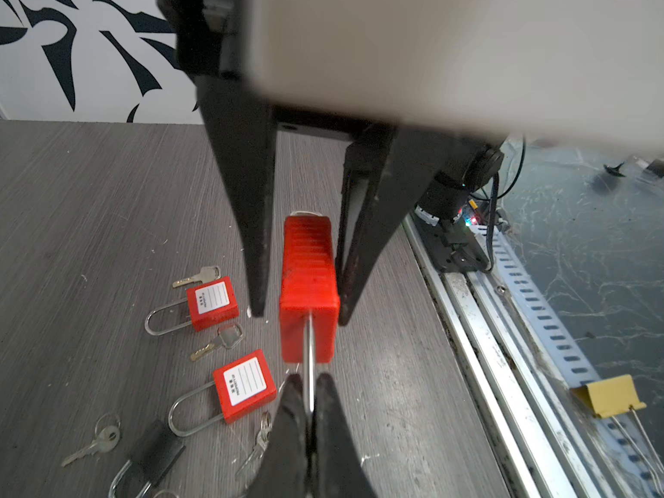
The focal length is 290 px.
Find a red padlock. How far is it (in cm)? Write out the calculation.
Pixel: (308, 289)
Endpoints: (281, 287), (337, 287)
Size in the image = 337 - 281 = 56 px
True size ~ 1.9 cm
Depth = focal length * true size / size in the image = 290 * 1.9 / 56 = 9.8 cm
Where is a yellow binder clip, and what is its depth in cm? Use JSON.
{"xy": [608, 401], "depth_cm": 25.9}
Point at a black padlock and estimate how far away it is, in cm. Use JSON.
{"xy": [153, 451], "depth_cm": 22.0}
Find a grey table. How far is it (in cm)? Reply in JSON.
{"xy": [16, 249], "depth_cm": 34.5}
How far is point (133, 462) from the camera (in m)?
0.22
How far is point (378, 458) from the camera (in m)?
0.24
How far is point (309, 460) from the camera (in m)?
0.07
